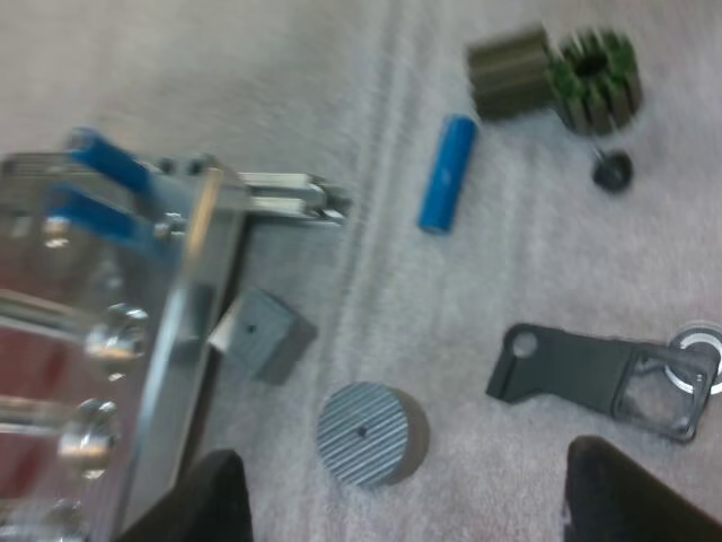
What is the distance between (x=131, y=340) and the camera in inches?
14.79

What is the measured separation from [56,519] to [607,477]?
350mm

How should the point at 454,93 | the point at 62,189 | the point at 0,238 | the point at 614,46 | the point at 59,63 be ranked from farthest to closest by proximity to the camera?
the point at 59,63
the point at 0,238
the point at 454,93
the point at 62,189
the point at 614,46

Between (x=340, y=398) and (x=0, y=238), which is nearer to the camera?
(x=340, y=398)

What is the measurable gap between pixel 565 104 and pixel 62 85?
1.367ft

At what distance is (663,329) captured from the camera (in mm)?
317

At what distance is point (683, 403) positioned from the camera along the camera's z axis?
30.3cm

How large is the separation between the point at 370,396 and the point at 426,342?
0.047 meters

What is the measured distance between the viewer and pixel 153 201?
15.57 inches

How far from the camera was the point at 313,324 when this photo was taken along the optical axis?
39.4 cm

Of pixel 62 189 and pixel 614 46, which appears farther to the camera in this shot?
pixel 62 189

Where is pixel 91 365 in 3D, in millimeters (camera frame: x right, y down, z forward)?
(-156, 45, 380)

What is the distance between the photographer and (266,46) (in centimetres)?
47.6

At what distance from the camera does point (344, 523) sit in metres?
0.354

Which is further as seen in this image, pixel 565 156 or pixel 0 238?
pixel 0 238

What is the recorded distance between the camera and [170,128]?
491mm

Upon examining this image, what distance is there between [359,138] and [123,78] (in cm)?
22.3

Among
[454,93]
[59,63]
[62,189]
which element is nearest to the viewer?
[62,189]

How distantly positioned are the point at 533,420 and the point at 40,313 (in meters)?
0.274

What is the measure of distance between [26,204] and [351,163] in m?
0.212

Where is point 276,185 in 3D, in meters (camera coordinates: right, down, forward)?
(-0.058, -0.058, 0.407)

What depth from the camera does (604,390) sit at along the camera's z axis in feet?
1.004

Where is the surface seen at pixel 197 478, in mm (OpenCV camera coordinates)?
(-24, 27, 96)
